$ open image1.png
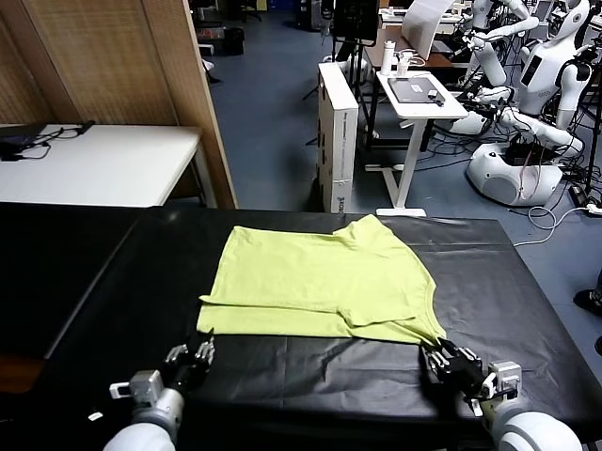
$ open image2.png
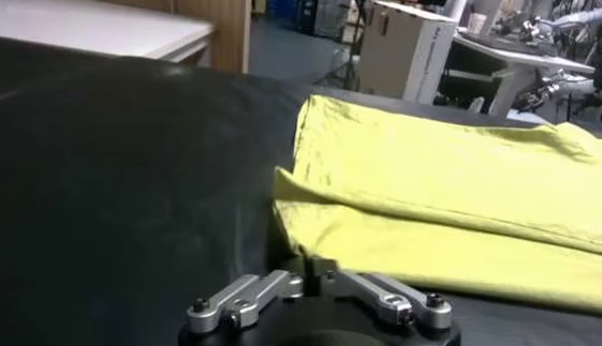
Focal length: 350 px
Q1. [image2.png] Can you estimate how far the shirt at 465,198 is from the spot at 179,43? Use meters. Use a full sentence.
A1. The spot at 179,43 and the shirt at 465,198 are 0.720 m apart.

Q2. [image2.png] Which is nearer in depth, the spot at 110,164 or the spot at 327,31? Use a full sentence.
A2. Of the two, the spot at 110,164 and the spot at 327,31, the one nearest the camera is the spot at 110,164.

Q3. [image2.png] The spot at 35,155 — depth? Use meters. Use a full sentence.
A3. The spot at 35,155 sits 0.292 m from the camera.

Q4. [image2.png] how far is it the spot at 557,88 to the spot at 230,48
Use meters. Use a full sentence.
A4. The spot at 557,88 and the spot at 230,48 are 1.855 m apart.

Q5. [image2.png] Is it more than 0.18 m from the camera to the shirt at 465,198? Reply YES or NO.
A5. YES

